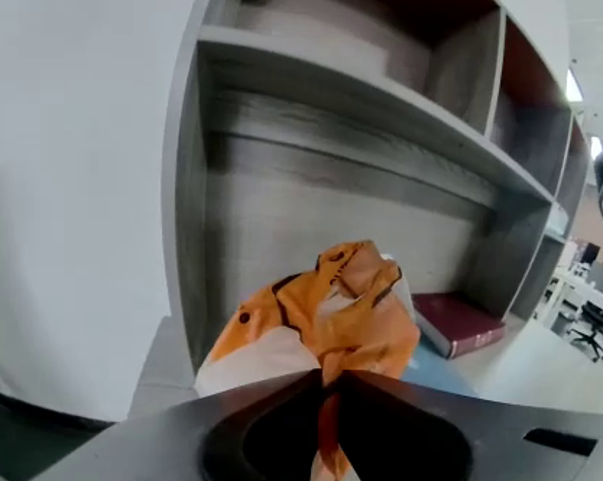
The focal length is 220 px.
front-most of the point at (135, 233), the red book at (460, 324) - the point at (135, 233)
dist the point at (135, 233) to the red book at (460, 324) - 57.0 cm
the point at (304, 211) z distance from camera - 31.9 cm
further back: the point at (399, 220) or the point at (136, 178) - the point at (399, 220)
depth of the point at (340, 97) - 20.9 cm
